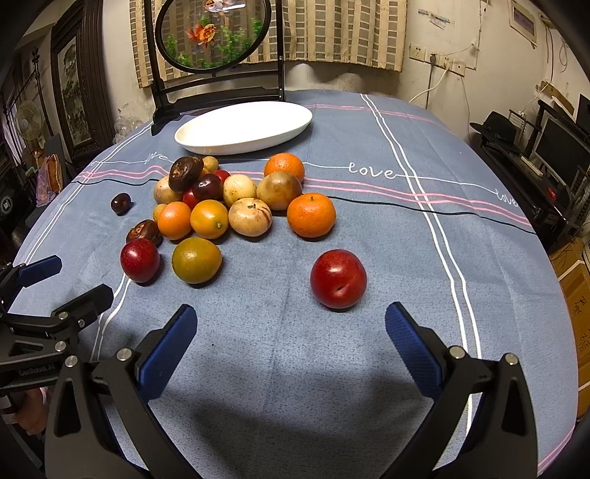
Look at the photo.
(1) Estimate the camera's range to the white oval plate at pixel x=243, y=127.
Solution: Its depth is about 40.6 centimeters.
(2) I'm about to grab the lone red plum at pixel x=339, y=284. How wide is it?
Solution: roughly 3.9 centimeters
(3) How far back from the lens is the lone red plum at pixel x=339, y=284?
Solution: Its depth is about 14.3 centimeters.
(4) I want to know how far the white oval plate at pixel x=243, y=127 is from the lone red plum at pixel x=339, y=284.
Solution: It comes to 38.6 centimeters.
